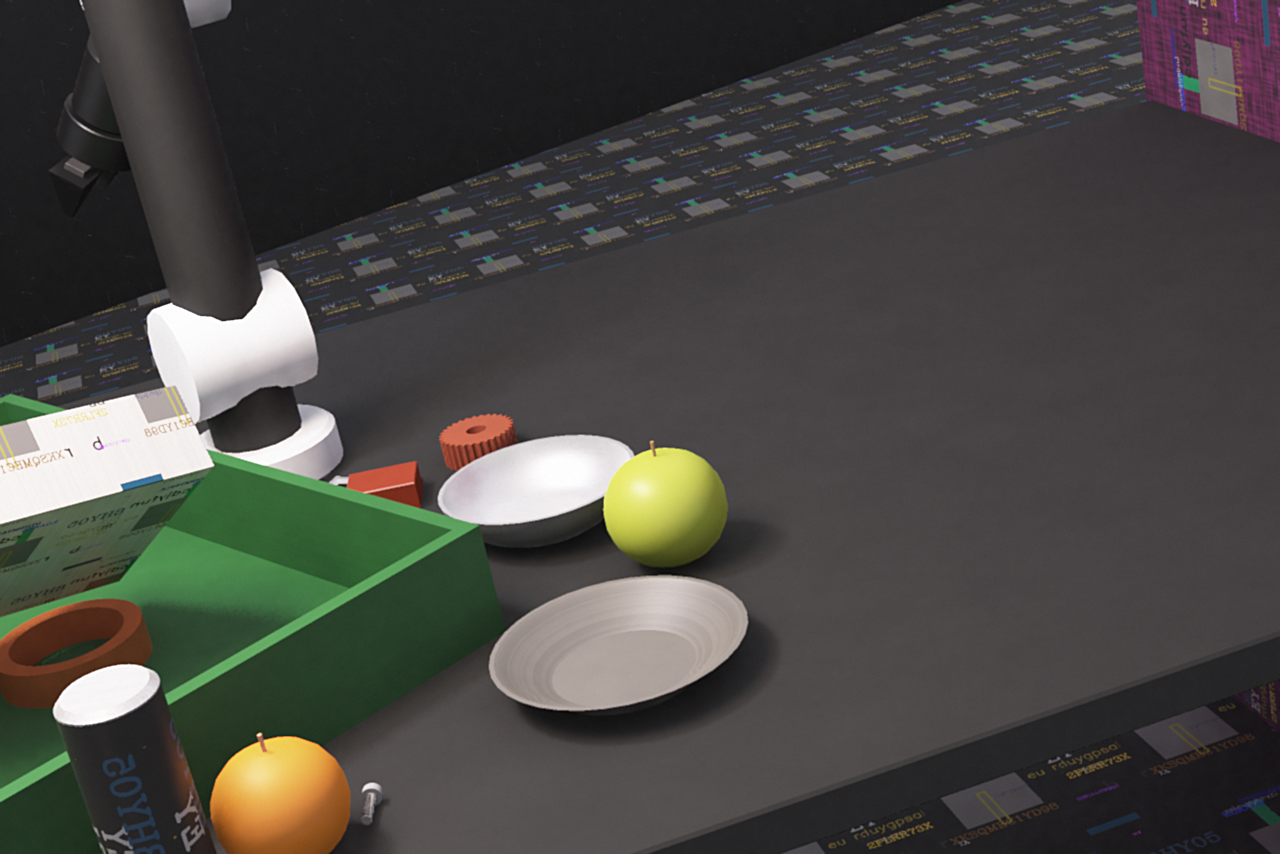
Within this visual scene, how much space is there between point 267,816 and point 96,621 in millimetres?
383

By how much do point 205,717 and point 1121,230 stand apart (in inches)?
37.41

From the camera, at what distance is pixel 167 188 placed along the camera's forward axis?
146.2 centimetres

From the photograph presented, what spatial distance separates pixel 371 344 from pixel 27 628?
557mm

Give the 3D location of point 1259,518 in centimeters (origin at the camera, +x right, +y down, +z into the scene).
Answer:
(37.1, 5.5, 120.9)

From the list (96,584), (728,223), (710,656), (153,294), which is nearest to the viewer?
(710,656)

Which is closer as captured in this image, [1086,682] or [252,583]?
[1086,682]

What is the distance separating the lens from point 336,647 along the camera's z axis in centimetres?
117.2

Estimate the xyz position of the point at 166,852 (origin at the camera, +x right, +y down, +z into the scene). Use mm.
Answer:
(-236, 212, 1007)

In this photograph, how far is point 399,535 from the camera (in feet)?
4.21

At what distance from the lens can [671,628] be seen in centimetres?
121.4

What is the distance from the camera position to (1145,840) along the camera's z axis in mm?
2069

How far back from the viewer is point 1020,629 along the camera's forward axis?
45.04 inches

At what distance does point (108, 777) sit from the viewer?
0.99 meters

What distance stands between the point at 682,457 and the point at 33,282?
3.52m

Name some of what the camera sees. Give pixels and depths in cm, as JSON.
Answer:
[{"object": "gear", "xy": [476, 439], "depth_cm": 151.2}, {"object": "bolt", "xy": [370, 801], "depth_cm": 109.4}]

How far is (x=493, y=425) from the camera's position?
1.53 meters

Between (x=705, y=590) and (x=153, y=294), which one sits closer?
(x=705, y=590)
